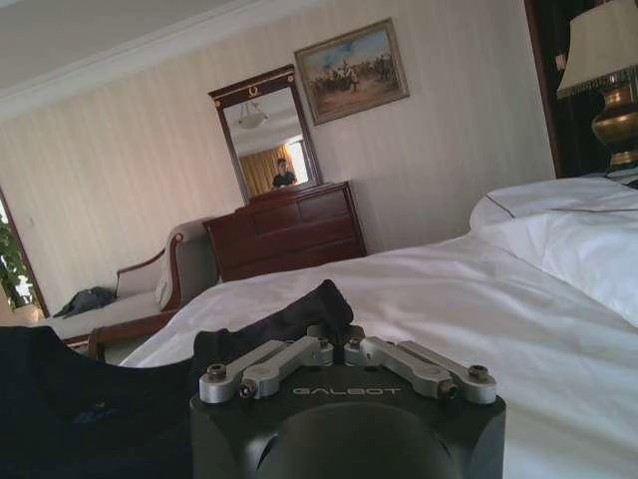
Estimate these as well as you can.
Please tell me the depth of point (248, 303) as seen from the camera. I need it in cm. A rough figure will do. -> 115 cm
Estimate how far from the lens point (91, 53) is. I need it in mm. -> 3250 mm
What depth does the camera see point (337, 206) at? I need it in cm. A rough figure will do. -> 286 cm
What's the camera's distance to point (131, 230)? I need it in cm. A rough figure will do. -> 364 cm
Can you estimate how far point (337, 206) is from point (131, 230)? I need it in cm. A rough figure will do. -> 205 cm
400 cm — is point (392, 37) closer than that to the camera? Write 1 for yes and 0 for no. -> 1
